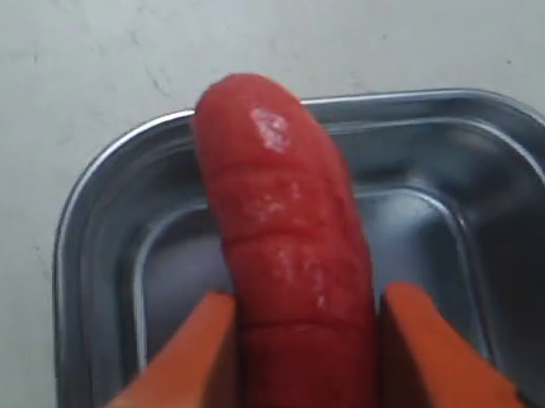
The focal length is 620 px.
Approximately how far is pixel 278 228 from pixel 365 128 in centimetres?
8.6

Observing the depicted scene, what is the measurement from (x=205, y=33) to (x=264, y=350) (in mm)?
171

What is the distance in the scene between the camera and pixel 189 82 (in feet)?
0.793

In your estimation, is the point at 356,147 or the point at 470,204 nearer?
the point at 356,147

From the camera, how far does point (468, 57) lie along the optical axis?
0.884 ft

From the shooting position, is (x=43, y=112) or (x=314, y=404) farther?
(x=43, y=112)

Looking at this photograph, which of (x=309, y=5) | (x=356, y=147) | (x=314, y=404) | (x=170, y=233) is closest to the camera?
(x=314, y=404)

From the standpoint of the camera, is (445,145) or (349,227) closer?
(349,227)

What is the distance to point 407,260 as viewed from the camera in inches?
9.05

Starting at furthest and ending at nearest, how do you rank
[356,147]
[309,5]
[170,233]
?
[309,5] → [170,233] → [356,147]

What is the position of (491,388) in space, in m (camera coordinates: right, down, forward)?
(0.028, 0.024, 0.082)

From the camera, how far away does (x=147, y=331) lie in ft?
0.709

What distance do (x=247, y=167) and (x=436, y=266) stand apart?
137 millimetres

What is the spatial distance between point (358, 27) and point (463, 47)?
0.049 metres

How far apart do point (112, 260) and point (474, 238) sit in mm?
128

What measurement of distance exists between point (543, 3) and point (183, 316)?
0.218 m

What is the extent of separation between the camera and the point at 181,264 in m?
0.222

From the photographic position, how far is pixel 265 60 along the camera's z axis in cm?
25.0

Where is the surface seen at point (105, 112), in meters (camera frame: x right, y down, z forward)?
(-0.062, -0.034, 0.235)

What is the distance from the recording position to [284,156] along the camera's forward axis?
0.114m

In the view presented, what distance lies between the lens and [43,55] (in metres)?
0.237

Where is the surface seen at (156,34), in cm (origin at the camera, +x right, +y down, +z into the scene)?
(-4.5, -6.7, 24.6)

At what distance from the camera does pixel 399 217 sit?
0.763 ft
